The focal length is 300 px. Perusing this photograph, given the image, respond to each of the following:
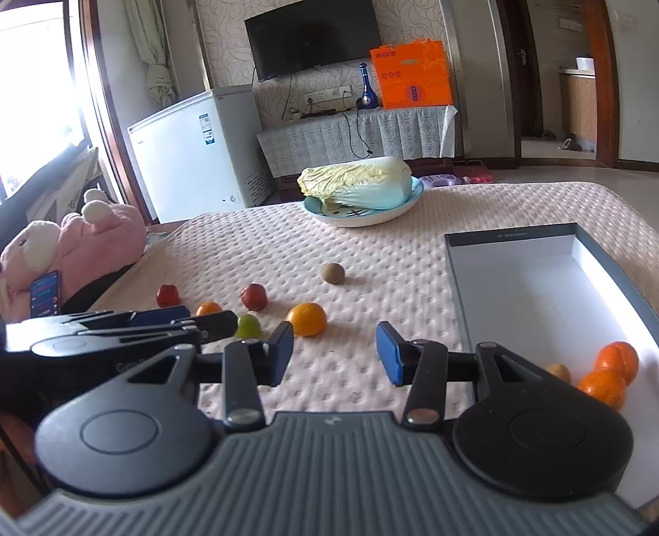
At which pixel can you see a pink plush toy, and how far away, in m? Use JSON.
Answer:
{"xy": [82, 252], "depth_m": 0.407}

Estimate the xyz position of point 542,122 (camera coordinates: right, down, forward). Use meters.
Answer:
(2.292, -1.438, 2.573)

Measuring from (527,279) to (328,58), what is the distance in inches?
79.84

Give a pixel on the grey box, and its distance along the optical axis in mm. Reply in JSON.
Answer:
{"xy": [515, 285], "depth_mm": 272}

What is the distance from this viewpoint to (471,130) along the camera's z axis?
1.836 meters

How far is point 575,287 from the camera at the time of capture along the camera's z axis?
0.243m

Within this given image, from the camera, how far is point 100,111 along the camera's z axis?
1631 mm

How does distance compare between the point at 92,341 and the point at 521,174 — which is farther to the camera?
the point at 521,174

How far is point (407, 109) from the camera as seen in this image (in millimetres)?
1533

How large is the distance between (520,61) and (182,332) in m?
3.650

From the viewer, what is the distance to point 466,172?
1749 mm

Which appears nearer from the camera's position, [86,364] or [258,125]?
[86,364]

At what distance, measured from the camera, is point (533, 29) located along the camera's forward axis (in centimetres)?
205.5

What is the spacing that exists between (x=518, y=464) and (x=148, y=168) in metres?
2.370

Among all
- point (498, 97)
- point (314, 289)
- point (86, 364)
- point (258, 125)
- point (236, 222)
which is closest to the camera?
point (86, 364)

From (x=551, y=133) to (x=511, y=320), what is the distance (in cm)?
350.3

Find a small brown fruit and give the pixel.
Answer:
(559, 371)

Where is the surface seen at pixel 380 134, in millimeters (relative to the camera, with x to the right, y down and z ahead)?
(263, -681, 1659)

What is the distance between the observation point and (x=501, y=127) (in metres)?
1.767

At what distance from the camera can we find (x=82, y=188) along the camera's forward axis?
3.120ft
